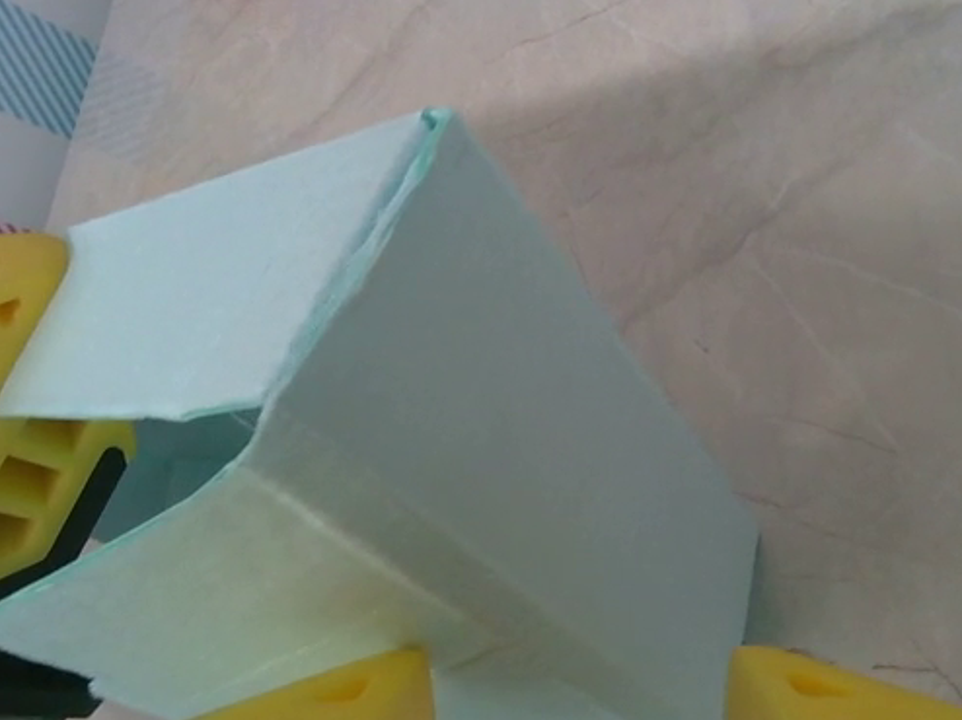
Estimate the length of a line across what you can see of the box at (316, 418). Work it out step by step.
Physical size ≈ 13.1 cm
Edges: (38, 329), (752, 558)
Apparent size = sqrt((752 - 38)^2 + (558 - 329)^2) = 750 px
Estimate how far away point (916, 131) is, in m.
0.14
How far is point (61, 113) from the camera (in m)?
0.66
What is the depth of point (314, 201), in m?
0.09
